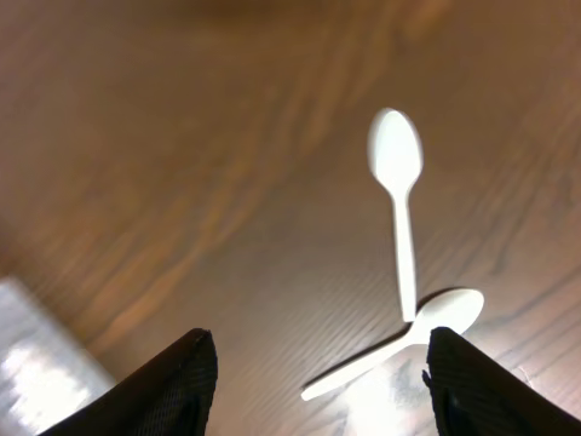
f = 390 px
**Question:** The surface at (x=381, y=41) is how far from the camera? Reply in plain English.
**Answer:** The surface at (x=381, y=41) is at a depth of 29.6 cm.

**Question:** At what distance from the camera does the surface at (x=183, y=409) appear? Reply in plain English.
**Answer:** Measured from the camera, the surface at (x=183, y=409) is 7.9 cm away.

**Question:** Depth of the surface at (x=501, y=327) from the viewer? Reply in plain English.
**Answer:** From where the picture was taken, the surface at (x=501, y=327) is about 31.1 cm away.

